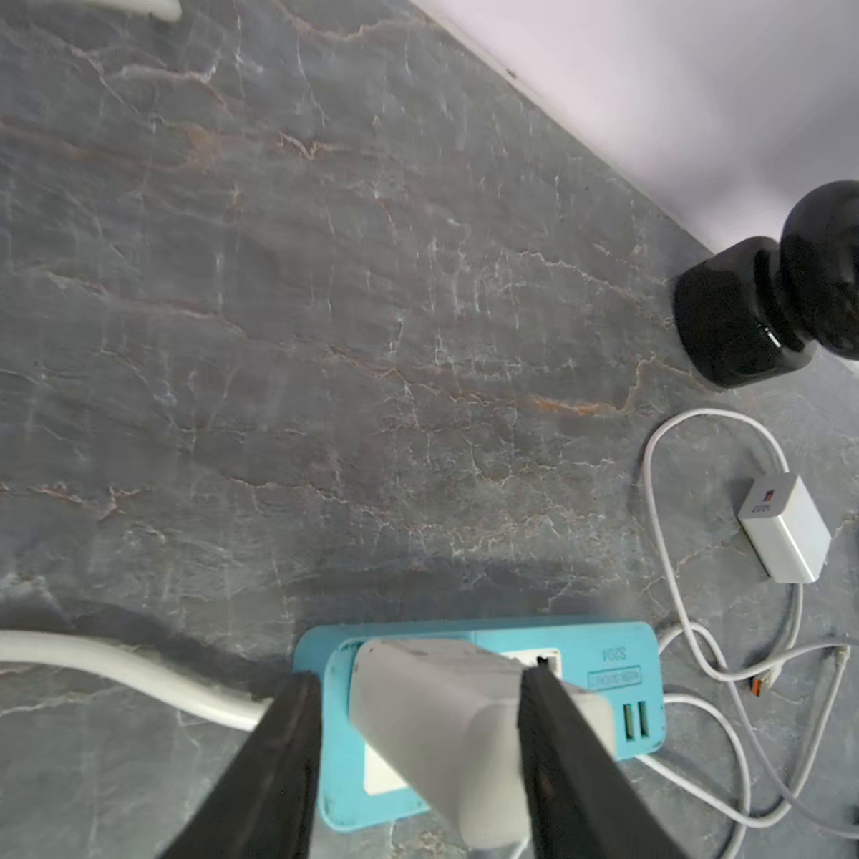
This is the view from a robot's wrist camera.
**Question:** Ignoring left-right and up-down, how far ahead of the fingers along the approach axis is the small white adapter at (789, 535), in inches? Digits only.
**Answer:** 7.3

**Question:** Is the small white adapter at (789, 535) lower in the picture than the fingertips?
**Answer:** no

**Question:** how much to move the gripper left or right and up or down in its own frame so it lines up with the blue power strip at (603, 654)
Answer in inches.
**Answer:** right 3.1; down 3.1

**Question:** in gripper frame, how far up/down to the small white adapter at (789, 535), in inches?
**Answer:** down 4.4

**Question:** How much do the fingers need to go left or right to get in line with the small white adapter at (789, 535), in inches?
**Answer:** right 9.6

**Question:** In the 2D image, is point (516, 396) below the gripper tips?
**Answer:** no

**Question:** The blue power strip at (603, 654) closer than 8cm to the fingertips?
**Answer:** no

